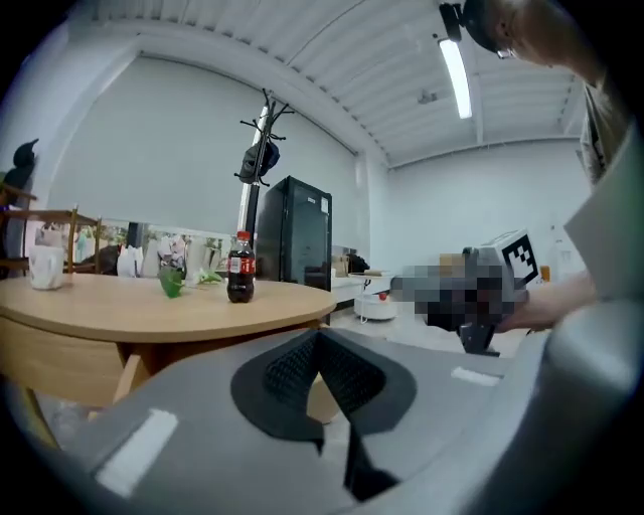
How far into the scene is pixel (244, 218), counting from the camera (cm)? 122.3 centimeters, roughly.
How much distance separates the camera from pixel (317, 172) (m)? Pixel (317, 172) sits about 1.826 meters away.
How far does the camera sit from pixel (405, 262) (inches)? Its depth is about 109.6 inches.
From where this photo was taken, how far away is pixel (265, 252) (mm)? The camera is 962 millimeters from pixel (265, 252).
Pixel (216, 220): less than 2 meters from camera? Yes
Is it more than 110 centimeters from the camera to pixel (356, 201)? Yes
